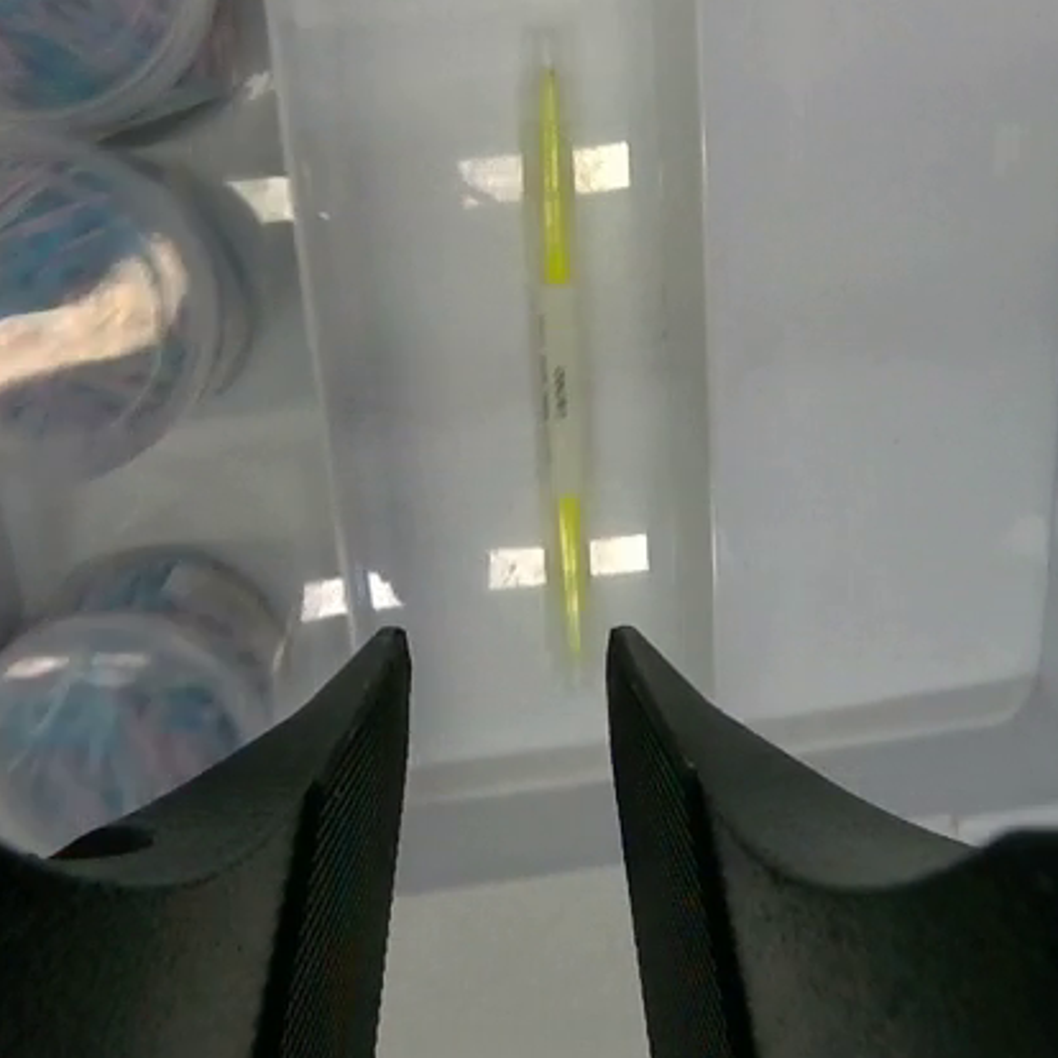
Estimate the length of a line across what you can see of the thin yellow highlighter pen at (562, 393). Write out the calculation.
True size ≈ 14.5 cm
Edge pixels: (545, 52), (576, 664)
Size in the image = √((576 - 545)² + (664 - 52)²) = 613 px
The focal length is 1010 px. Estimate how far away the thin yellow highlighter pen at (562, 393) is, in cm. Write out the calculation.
Distance from the camera = focal length × true size / size in the image = 1010 × 14.5 / 613 = 23.9 cm
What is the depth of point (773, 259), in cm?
23.4
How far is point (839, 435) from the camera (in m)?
0.250
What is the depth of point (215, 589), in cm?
22.6
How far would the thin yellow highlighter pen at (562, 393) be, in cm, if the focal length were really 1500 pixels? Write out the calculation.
Distance from the camera = focal length × true size / size in the image = 1500 × 14.5 / 613 = 35.5 cm
